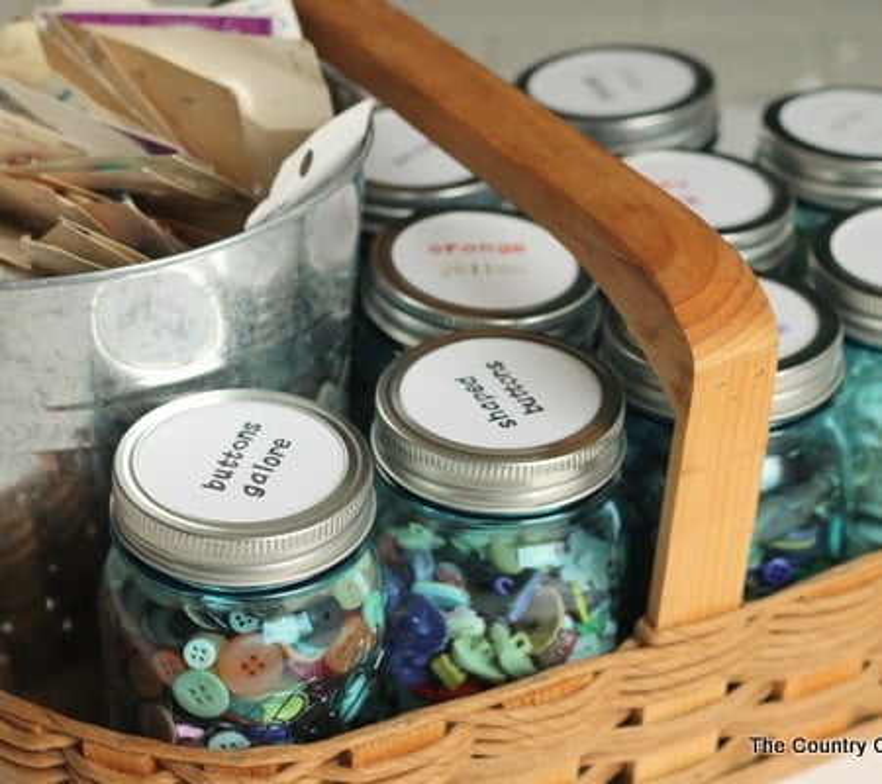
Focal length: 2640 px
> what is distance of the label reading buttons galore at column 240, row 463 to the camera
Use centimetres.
Roughly 72.7 cm from the viewpoint.
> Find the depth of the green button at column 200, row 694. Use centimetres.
The camera is 71.2 cm from the green button at column 200, row 694.
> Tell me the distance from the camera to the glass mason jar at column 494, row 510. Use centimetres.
Roughly 73.8 cm.
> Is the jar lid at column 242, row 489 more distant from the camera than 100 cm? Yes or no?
no
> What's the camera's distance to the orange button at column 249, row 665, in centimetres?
Around 70.8 cm.
